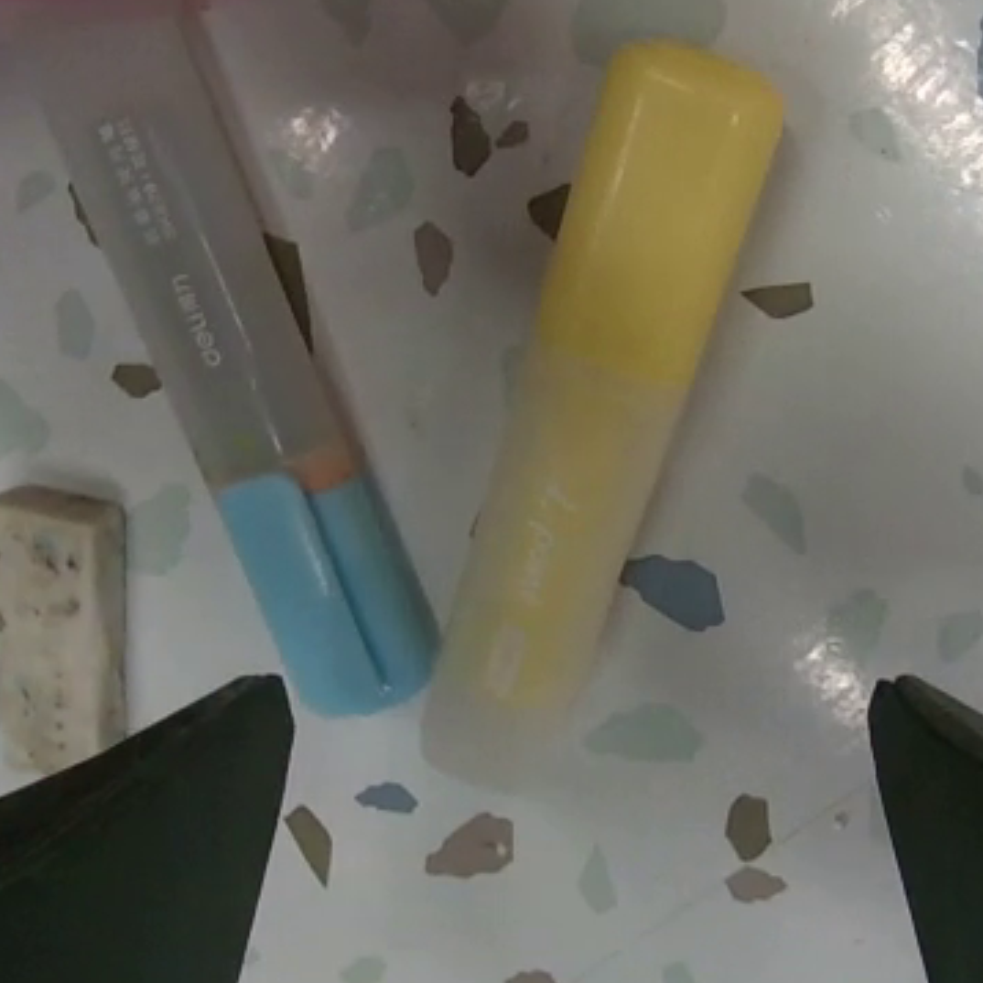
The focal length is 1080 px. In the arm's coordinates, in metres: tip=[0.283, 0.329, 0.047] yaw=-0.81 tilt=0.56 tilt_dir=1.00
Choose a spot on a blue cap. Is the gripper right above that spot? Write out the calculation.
Blue cap: pixel (333, 583)
Going straight down, the gripper lands at: (598, 635)
Error right in the image ≈ -0.041 m
Error up in the image ≈ 0.008 m
Image right, in the arm's axes = (cos(yaw), sin(yaw)) = (cos(-0.81), sin(-0.81)) = (0.689, -0.724)
Image up, in the arm's axes = (-sin(yaw), cos(yaw)) = (0.724, 0.689)
Move = error right × image right + error up × image up = -0.041 × (0.689, -0.724) + 0.008 × (0.724, 0.689) = (-0.022, 0.035) m
Target = tip + move = (0.283, 0.329) + (-0.022, 0.035) = (0.261, 0.364) m
Distance to move = √((-0.022)² + 0.035²) = 0.041 m
Lined up (within 0.02 m)? 0.041 ≥ 0.02, so no
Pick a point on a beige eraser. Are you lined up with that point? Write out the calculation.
Beige eraser: pixel (53, 575)
Going straight down, the gripper lands at: (598, 635)
Error right in the image ≈ -0.093 m
Error up in the image ≈ 0.005 m
Image right, in the arm's axes = (cos(yaw), sin(yaw)) = (cos(-0.81), sin(-0.81)) = (0.689, -0.724)
Image up, in the arm's axes = (-sin(yaw), cos(yaw)) = (0.724, 0.689)
Move = error right × image right + error up × image up = -0.093 × (0.689, -0.724) + 0.005 × (0.724, 0.689) = (-0.060, 0.071) m
Target = tip + move = (0.283, 0.329) + (-0.060, 0.071) = (0.223, 0.400) m
Distance to move = √((-0.060)² + 0.071²) = 0.093 m
Lined up (within 0.02 m)? 0.093 ≥ 0.02, so no
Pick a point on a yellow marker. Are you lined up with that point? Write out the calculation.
Yellow marker: pixel (687, 127)
Going straight down, the gripper lands at: (598, 635)
Error right in the image ≈ 0.012 m
Error up in the image ≈ 0.074 m
Image right, in the arm's axes = (cos(yaw), sin(yaw)) = (cos(-0.81), sin(-0.81)) = (0.689, -0.724)
Image up, in the arm's axes = (-sin(yaw), cos(yaw)) = (0.724, 0.689)
Move = error right × image right + error up × image up = 0.012 × (0.689, -0.724) + 0.074 × (0.724, 0.689) = (0.062, 0.042) m
Target = tip + move = (0.283, 0.329) + (0.062, 0.042) = (0.345, 0.371) m
Distance to move = √(0.062² + 0.042²) = 0.075 m
Lined up (within 0.02 m)? 0.075 ≥ 0.02, so no
